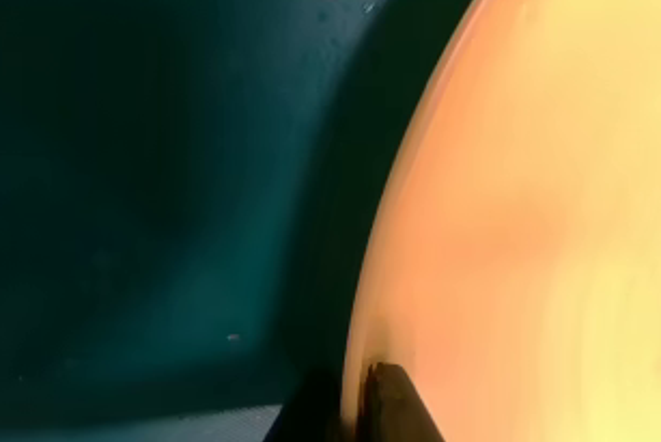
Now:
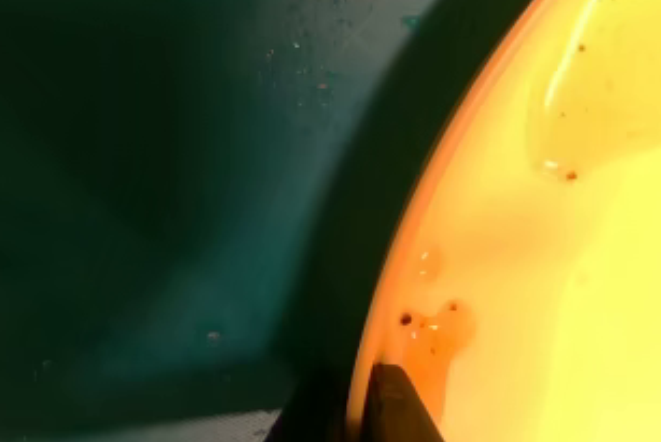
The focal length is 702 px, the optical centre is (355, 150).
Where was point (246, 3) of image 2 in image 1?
[276, 11]
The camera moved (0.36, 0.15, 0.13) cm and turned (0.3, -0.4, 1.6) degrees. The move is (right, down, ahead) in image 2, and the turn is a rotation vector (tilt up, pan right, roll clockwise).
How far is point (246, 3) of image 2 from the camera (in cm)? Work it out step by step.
In image 1: (276, 11)
Lens distortion: small
With the camera's turn undone = (276, 11) rotated by (-0.3, 0.4, -1.6) degrees = (277, 17)
Disparity in x = 277 - 246 = 31 px
Pixels from centre = 277 - 355 = -78 px
Depth = (focal length * move right - pixels from centre * move ahead) / disparity = (702 * 0.36 - (-78) * 0.13) / 31 = (252.72 - (-10.14)) / 31 = 262.86 / 31 = 8.5 cm
